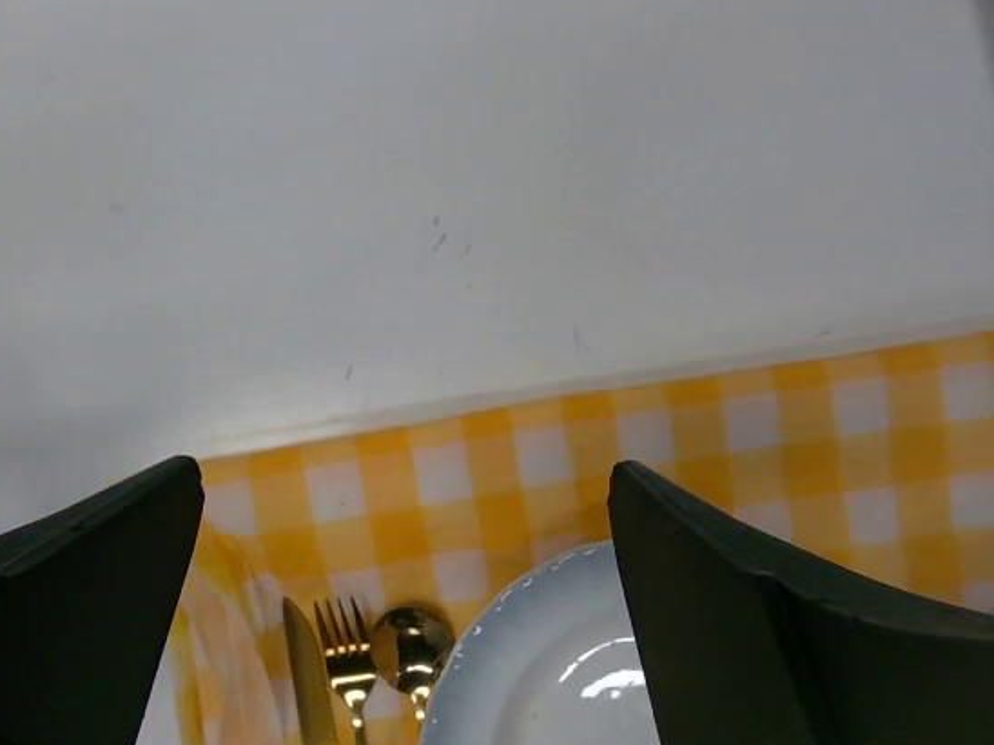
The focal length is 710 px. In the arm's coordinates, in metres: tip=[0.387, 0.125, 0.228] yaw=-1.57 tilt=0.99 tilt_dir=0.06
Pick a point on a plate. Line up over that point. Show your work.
Plate: pixel (541, 735)
Where the gripper would land: (450, 470)
Gap right in the picture ≈ 0.042 m
Gap up in the picture ≈ -0.123 m
Picture right, in the arm's axes = (cos(yaw), sin(yaw)) = (cos(-1.57), sin(-1.57)) = (0.001, -1.000)
Picture up, in the arm's axes = (-sin(yaw), cos(yaw)) = (1.000, 0.001)
Move = gap right × picture right + gap up × picture up = 0.042 × (0.001, -1.000) + (-0.123) × (1.000, 0.001) = (-0.123, -0.042) m
Target = tip + move = (0.387, 0.125) + (-0.123, -0.042) = (0.264, 0.083) m
Length of the move = √((-0.123)² + (-0.042)²) = 0.130 m
Lined up to begin with (within 0.02 m)? 0.130 ≥ 0.02, so no
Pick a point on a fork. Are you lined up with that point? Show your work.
Fork: pixel (350, 669)
Where the gripper would land: (450, 470)
Gap right in the picture ≈ -0.048 m
Gap up in the picture ≈ -0.095 m
Picture right, in the arm's axes = (cos(yaw), sin(yaw)) = (cos(-1.57), sin(-1.57)) = (0.001, -1.000)
Picture up, in the arm's axes = (-sin(yaw), cos(yaw)) = (1.000, 0.001)
Move = gap right × picture right + gap up × picture up = -0.048 × (0.001, -1.000) + (-0.095) × (1.000, 0.001) = (-0.095, 0.048) m
Target = tip + move = (0.387, 0.125) + (-0.095, 0.048) = (0.292, 0.173) m
Length of the move = √((-0.095)² + 0.048²) = 0.106 m
Lined up (within 0.02 m)? 0.106 ≥ 0.02, so no
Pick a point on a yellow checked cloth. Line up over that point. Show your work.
Yellow checked cloth: pixel (858, 457)
Where the gripper would land: (450, 470)
Gap right in the picture ≈ 0.191 m
Gap up in the picture ≈ 0.007 m
Picture right, in the arm's axes = (cos(yaw), sin(yaw)) = (cos(-1.57), sin(-1.57)) = (0.001, -1.000)
Picture up, in the arm's axes = (-sin(yaw), cos(yaw)) = (1.000, 0.001)
Move = gap right × picture right + gap up × picture up = 0.191 × (0.001, -1.000) + 0.007 × (1.000, 0.001) = (0.007, -0.191) m
Target = tip + move = (0.387, 0.125) + (0.007, -0.191) = (0.394, -0.066) m
Length of the move = √(0.007² + (-0.191)²) = 0.191 m
Lined up to begin with (within 0.02 m)? 0.191 ≥ 0.02, so no
